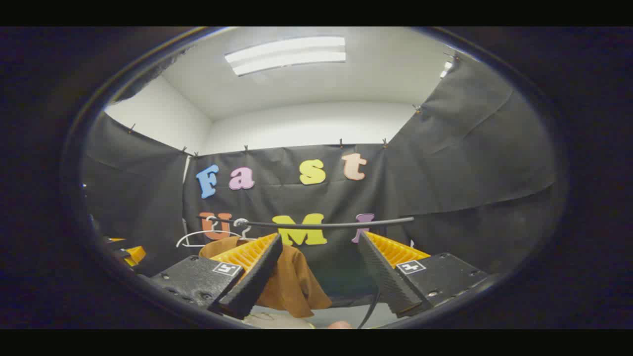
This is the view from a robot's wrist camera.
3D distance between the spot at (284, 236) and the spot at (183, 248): 82 centimetres
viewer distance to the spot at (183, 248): 85 centimetres
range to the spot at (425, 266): 7 centimetres
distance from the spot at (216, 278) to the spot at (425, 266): 12 centimetres
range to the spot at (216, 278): 6 centimetres
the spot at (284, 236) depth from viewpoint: 117 centimetres
